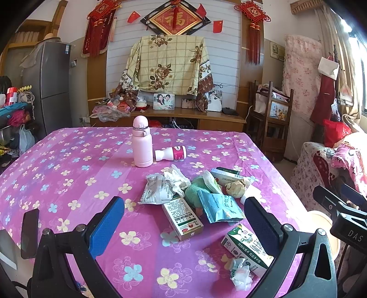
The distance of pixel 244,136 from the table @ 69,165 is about 93.3cm.
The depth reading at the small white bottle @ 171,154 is 48.9cm.
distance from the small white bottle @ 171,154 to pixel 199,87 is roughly 117.5cm
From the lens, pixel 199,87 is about 137.3cm away.
